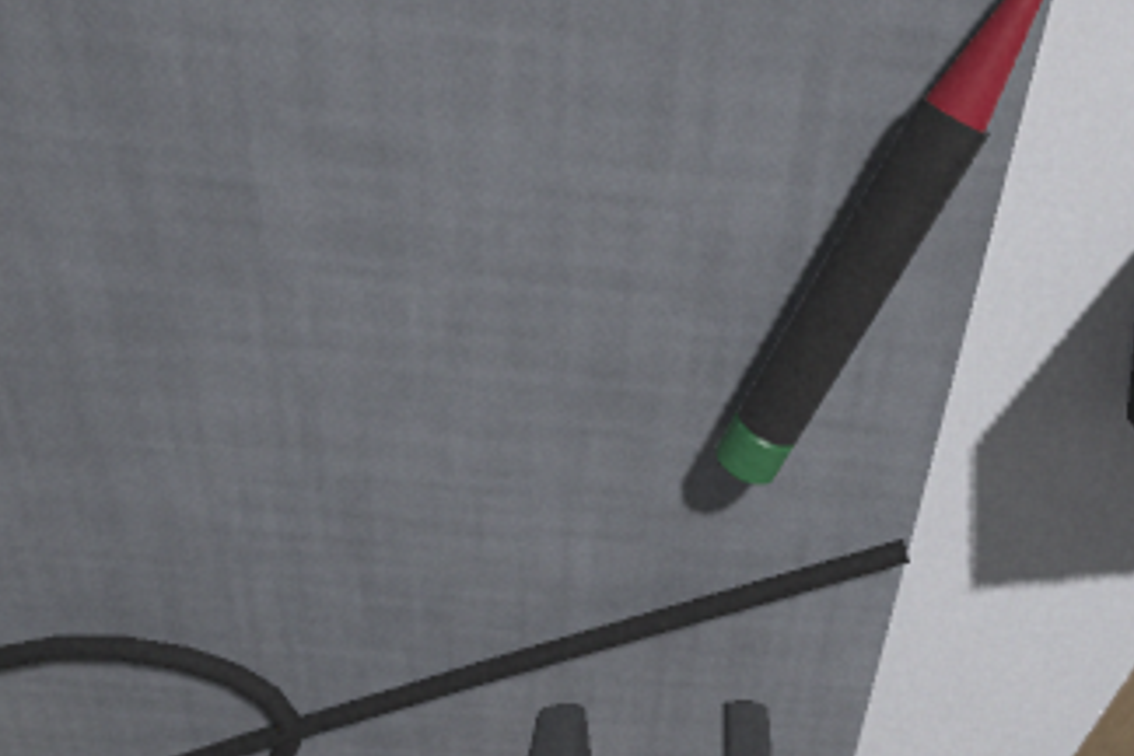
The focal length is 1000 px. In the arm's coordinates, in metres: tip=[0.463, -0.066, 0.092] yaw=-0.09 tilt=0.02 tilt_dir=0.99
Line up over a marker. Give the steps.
Marker: at (883, 232)
Where the gripper would land: (669, 461)
Error right in the image ~ 0.036 m
Error up in the image ~ 0.048 m
Image right, in the arm's axes = (cos(yaw), sin(yaw)) = (cos(-0.09), sin(-0.09)) = (0.996, -0.090)
Image up, in the arm's axes = (-sin(yaw), cos(yaw)) = (0.090, 0.996)
Move = error right * image right + error up * image up = 0.036 * (0.996, -0.090) + 0.048 * (0.090, 0.996) = (0.040, 0.045) m
Goal = tip + move = (0.463, -0.066) + (0.040, 0.045) = (0.503, -0.021) m
Length of the move = sqrt(0.040**2 + 0.045**2) = 0.060 m
Lined up to begin with (within 0.02 m)? 0.060 >= 0.02, so no
